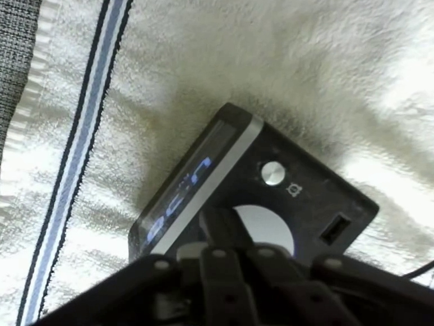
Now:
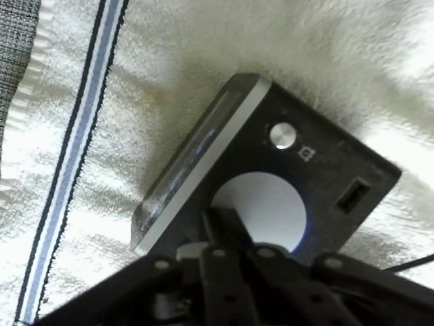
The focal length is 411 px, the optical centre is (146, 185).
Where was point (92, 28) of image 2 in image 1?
[89, 53]
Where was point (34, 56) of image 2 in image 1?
[31, 77]
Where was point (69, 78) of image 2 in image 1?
[66, 100]
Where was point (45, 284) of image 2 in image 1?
[45, 296]
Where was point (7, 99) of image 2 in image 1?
[4, 118]
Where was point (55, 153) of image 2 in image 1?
[53, 172]
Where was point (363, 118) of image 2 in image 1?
[345, 147]
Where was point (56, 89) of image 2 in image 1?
[54, 111]
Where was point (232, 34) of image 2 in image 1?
[225, 63]
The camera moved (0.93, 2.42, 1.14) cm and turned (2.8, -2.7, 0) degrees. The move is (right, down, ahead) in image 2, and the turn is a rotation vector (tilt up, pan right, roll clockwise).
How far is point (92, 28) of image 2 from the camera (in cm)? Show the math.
In image 1: (89, 53)
Lens distortion: small
Without the rotation = (89, 53) rotated by (-2.8, 2.7, 0) degrees = (109, 75)
Parallax in y = 75 − 28 = 47 px
Pixels from centre = 75 − 185 = -110 px
Depth = (focal length × move down − pixels from centre × move ahead) ÷ parallax = (411 × 2.42 − (-110) × 1.14) ÷ 47 = (994.62 − (-125.4)) ÷ 47 = 1120.02 ÷ 47 = 23.8 cm
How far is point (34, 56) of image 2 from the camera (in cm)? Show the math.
In image 1: (31, 77)
Lens distortion: small
Without the rotation = (31, 77) rotated by (-2.8, 2.7, 0) degrees = (53, 99)
Parallax in y = 99 − 56 = 43 px
Pixels from centre = 99 − 185 = -86 px
Depth = (focal length × move down − pixels from centre × move ahead) ÷ parallax = (411 × 2.42 − (-86) × 1.14) ÷ 43 = (994.62 − (-98.04)) ÷ 43 = 1092.66 ÷ 43 = 25.4 cm
